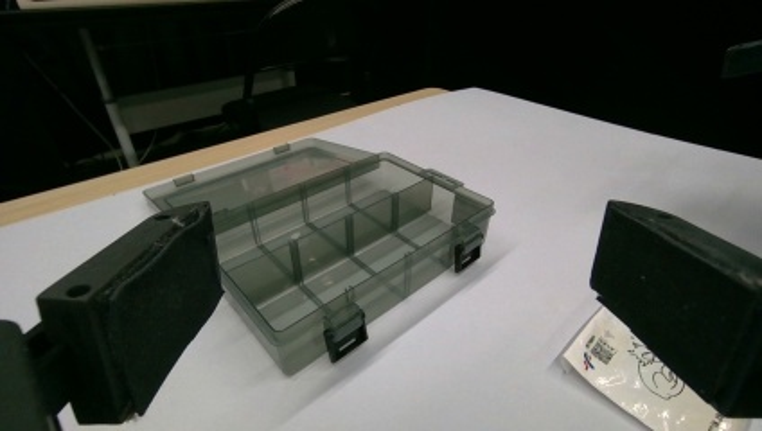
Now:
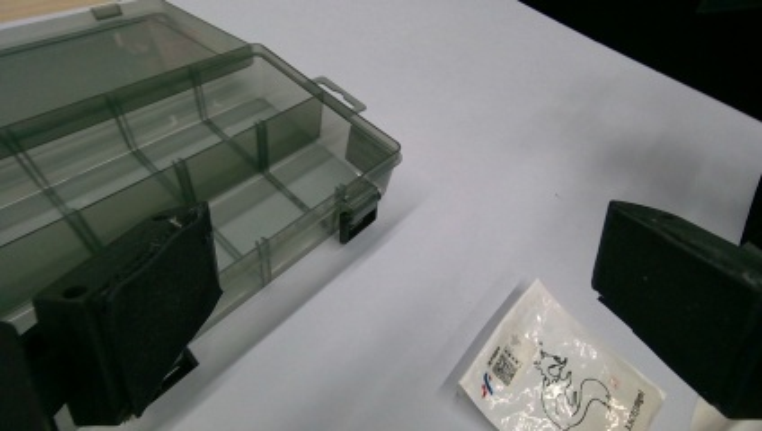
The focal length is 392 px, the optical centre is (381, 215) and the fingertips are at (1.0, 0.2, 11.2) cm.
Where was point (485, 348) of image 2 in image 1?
[581, 335]
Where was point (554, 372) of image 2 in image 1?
[648, 357]
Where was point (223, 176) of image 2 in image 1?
[369, 232]
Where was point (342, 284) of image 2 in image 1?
[460, 299]
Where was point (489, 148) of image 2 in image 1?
[566, 210]
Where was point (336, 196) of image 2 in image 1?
[453, 231]
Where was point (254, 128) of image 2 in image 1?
[387, 198]
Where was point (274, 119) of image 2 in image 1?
[401, 193]
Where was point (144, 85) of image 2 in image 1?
[319, 179]
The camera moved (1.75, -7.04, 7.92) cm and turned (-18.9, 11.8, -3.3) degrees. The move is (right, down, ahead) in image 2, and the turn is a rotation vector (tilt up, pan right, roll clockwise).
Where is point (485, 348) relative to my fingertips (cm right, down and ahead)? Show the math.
Same point in image 1: (581, 335)
Lens distortion: small
With the camera's turn undone = (581, 335) rotated by (18.9, -11.8, 3.3) degrees = (478, 206)
Parallax in y = 206 − 348 = -142 px
Pixels from centre = 206 − 215 = -9 px
Depth = (focal length × move down − pixels from centre × move ahead) ÷ parallax = (392 × (-7.04) − (-9) × 7.92) ÷ (-142) = (-2759.68 − (-71.28)) ÷ (-142) = -2688.4 ÷ (-142) = 18.9 cm
Right of the camera = (x − centre x) × depth ÷ focal length = (485 − 381) × 18.9 ÷ 392 = 5.0 cm
Down from the camera = (y − centre y) × depth ÷ focal length = (348 − 215) × 18.9 ÷ 392 = 6.4 cm
Offset = (right, down, depth) − fingertips = (5.0, 6.4, 18.9) − (1.0, 0.2, 11.2) = (4.0, 6.2, 7.7) cm
Would closing now pinch that exact spot? no
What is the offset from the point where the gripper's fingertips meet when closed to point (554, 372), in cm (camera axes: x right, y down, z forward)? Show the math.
Same point in image 1: (648, 357)
Lens distortion: small
With the camera's turn undone = (648, 357) rotated by (18.9, -11.8, 3.3) degrees = (527, 225)
Parallax in y = 225 − 372 = -147 px
Pixels from centre = 225 − 215 = 10 px
Depth = (focal length × move down − pixels from centre × move ahead) ÷ parallax = (392 × (-7.04) − 10 × 7.92) ÷ (-147) = (-2759.68 − 79.2) ÷ (-147) = -2838.88 ÷ (-147) = 19.3 cm
Right of the camera = (x − centre x) × depth ÷ focal length = (554 − 381) × 19.3 ÷ 392 = 8.5 cm
Down from the camera = (y − centre y) × depth ÷ focal length = (372 − 215) × 19.3 ÷ 392 = 7.7 cm
Offset = (right, down, depth) − fingertips = (8.5, 7.7, 19.3) − (1.0, 0.2, 11.2) = (7.5, 7.5, 8.1) cm
Would closing now pinch that exact spot? no
